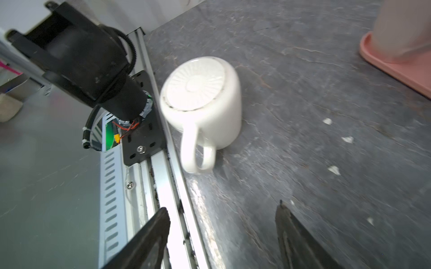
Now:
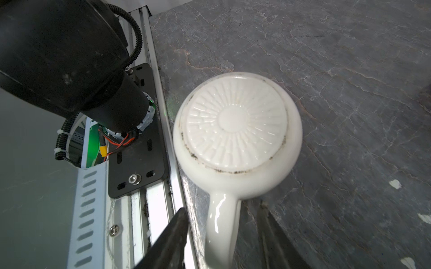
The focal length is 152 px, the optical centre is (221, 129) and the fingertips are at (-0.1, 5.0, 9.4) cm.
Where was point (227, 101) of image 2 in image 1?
[191, 75]
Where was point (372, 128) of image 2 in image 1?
[313, 86]
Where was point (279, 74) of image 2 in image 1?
[245, 61]
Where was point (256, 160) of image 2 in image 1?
[206, 102]
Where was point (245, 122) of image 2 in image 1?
[201, 84]
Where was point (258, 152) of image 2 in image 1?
[208, 98]
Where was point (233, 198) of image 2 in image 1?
[194, 125]
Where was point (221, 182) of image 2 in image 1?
[186, 117]
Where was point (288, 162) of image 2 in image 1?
[227, 101]
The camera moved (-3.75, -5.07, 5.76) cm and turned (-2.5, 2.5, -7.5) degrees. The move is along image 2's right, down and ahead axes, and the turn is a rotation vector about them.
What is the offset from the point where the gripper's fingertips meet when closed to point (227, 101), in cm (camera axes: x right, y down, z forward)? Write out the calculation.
In image 1: (191, 75)
Lens distortion: small, but non-square pixels can throw off triangulation
Depth ≈ 11.2 cm
Right of the camera ≈ 0.4 cm
Down from the camera ≈ -1.9 cm
Offset = (right, down, depth) - fingertips = (0.4, -1.9, 11.2) - (-0.1, 5.0, 9.4) = (0.5, -6.9, 1.8) cm
Between the fingers? no
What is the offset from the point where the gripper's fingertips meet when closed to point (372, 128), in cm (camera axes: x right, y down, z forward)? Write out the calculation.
In image 1: (313, 86)
Lens distortion: small
With the camera's turn undone = (313, 86) rotated by (2.5, -2.5, 7.5) degrees = (310, 92)
Shift in x = 310 - 372 = -62 px
Pixels from centre = 310 - 221 = 89 px
Depth = (focal length · move right - pixels from centre · move ahead) / shift = (152 · (-3.75) - 89 · 5.76) / (-62) = (-570 - 512.64) / (-62) = -1082.64 / (-62) = 17.5 cm
Right of the camera = (x - centre x) · depth / focal length = (372 - 221) · 17.5 / 152 = 17.4 cm
Down from the camera = (y - centre y) · depth / focal length = (128 - 129) · 17.5 / 152 = -0.1 cm
Offset = (right, down, depth) - fingertips = (17.4, -0.1, 17.5) - (-0.1, 5.0, 9.4) = (17.5, -5.1, 8.1) cm
Between the fingers? no
